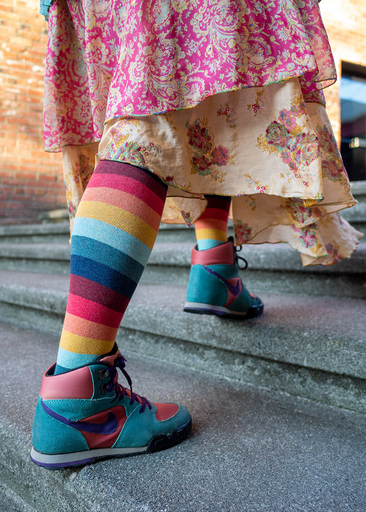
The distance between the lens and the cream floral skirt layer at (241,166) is 940 mm.
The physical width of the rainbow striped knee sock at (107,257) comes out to 113 mm.
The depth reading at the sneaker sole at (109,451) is 884 mm.
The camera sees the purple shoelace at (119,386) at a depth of 911 mm.
